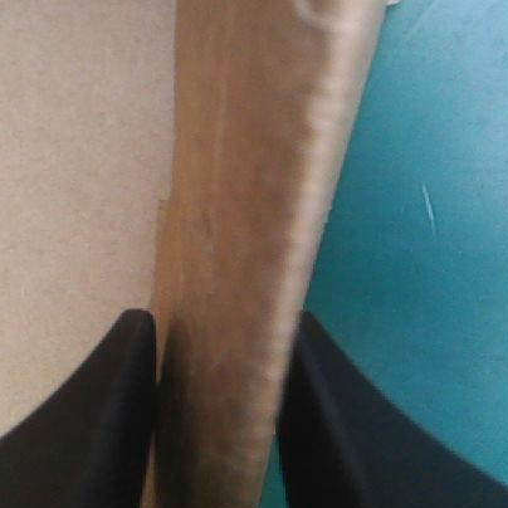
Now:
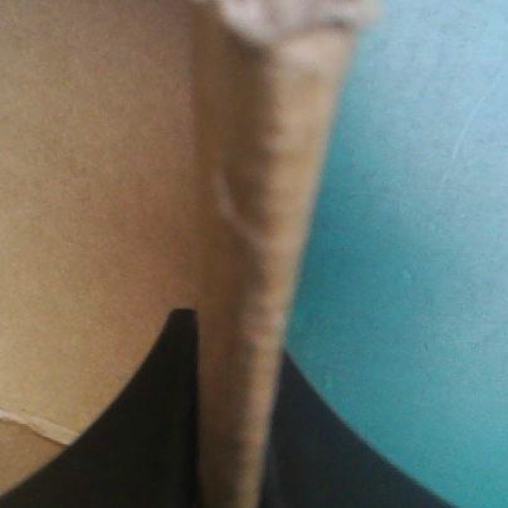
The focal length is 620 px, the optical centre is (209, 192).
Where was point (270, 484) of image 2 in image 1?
on the gripper
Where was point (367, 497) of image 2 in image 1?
on the gripper
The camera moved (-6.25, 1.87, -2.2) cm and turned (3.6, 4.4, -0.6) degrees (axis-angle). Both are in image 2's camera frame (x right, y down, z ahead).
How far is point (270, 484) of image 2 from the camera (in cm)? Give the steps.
In image 1: it moves with the camera, so can't triangulate
Estimated depth ≈ 6.6 cm
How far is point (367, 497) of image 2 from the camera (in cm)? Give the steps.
In image 1: it moves with the camera, so can't triangulate
Estimated depth ≈ 6.4 cm
